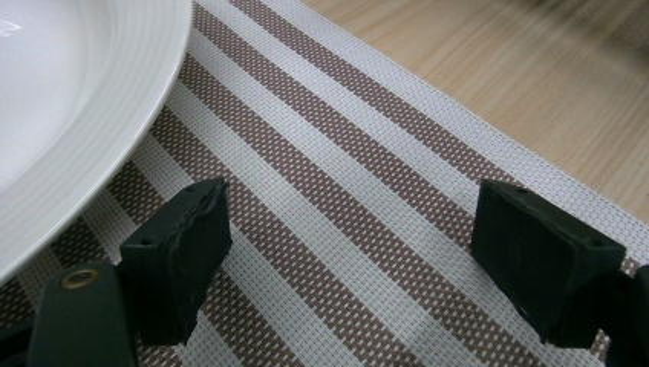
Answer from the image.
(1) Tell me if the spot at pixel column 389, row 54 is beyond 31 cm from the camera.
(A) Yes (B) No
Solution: (B)
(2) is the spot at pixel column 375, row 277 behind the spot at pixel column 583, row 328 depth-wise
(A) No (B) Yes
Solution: (B)
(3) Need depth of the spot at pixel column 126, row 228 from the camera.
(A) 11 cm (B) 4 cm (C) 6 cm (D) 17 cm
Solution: (A)
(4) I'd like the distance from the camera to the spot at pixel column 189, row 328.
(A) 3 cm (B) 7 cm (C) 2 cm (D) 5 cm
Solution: (B)
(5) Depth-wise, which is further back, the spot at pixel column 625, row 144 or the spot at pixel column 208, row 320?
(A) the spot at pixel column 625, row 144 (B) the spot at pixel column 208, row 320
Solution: (A)
